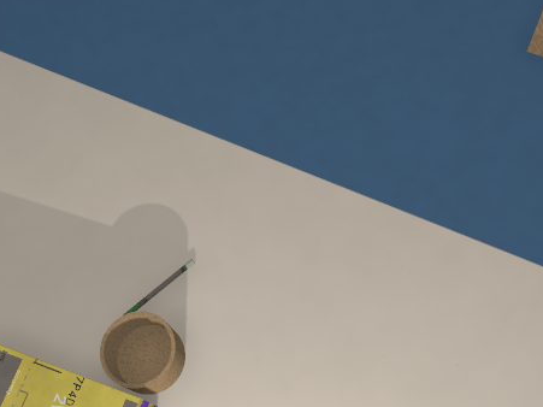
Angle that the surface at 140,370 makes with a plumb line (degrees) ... 90
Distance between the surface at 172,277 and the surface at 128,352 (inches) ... 4.4
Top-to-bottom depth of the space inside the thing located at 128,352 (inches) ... 2.0
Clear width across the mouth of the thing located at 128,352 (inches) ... 3.3
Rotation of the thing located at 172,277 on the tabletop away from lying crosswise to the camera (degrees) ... 40
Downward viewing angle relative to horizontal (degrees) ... 66
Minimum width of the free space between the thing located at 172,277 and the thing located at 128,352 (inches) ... 0.6
